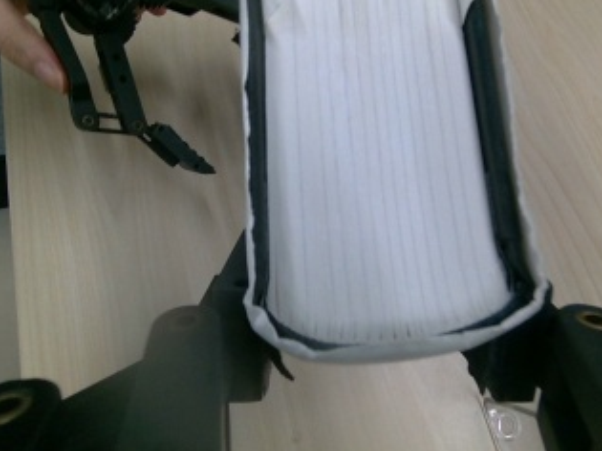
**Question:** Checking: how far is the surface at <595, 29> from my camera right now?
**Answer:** From the viewpoint of this photo, the surface at <595, 29> is 0.31 metres away.

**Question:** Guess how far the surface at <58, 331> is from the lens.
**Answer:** In camera coordinates, the surface at <58, 331> has a depth of 0.27 metres.

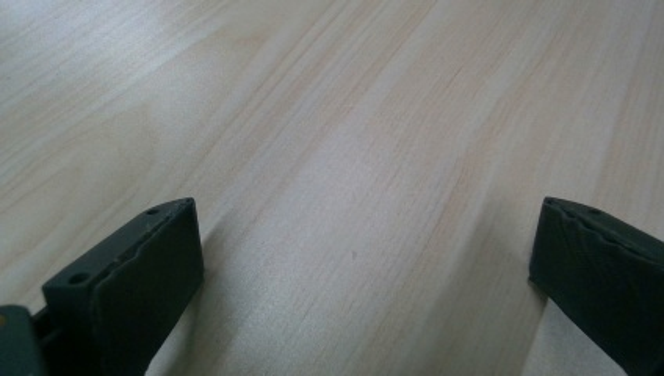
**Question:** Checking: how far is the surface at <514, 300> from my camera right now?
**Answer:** From the viewpoint of this photo, the surface at <514, 300> is 0.09 metres away.

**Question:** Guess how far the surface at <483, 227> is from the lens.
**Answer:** In camera coordinates, the surface at <483, 227> has a depth of 0.10 metres.

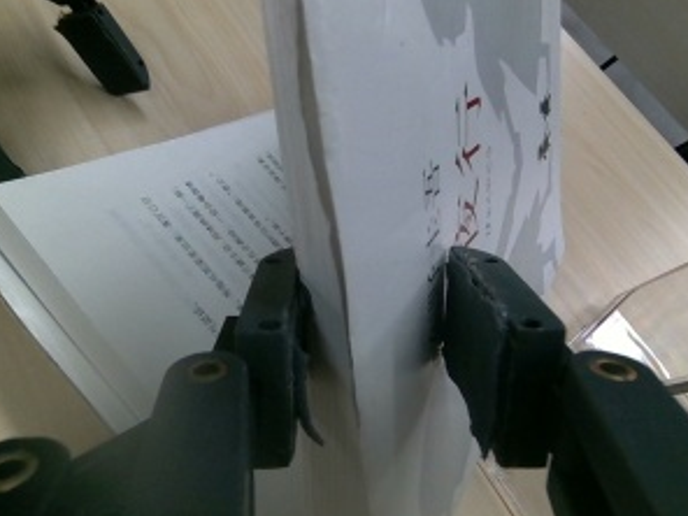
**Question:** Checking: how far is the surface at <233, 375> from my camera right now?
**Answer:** From the viewpoint of this photo, the surface at <233, 375> is 0.07 metres away.

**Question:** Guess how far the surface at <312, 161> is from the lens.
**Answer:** In camera coordinates, the surface at <312, 161> has a depth of 0.07 metres.

